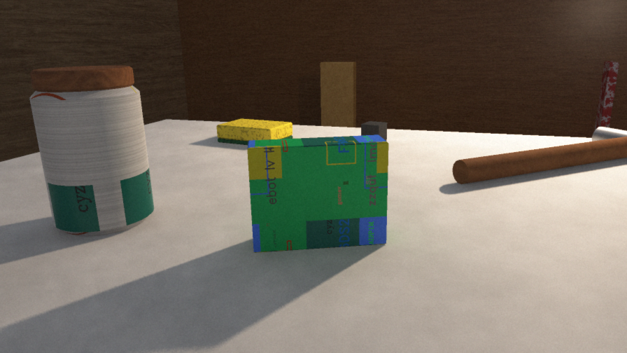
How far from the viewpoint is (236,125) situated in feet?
2.238

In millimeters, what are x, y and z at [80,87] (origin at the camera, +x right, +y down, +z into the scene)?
(-166, -63, 335)

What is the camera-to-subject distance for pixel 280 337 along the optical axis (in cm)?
23.7

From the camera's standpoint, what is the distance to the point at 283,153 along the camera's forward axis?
31.4cm

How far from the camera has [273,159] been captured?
0.315 m

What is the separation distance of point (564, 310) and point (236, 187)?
319mm

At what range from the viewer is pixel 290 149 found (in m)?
0.314

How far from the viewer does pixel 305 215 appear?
12.92 inches

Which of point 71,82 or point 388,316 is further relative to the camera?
point 71,82

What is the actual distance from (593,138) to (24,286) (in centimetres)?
64.0

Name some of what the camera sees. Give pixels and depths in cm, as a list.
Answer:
- box [318, 192]: 32.5 cm
- jar [92, 148]: 34.5 cm
- sponge [252, 131]: 66.4 cm

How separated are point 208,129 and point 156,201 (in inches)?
14.85

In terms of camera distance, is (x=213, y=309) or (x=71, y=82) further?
(x=71, y=82)

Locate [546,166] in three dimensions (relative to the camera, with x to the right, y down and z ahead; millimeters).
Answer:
(247, -11, 498)

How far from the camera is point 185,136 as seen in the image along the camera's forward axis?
0.745 metres

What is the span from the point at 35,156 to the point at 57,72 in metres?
0.367

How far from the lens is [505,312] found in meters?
0.255
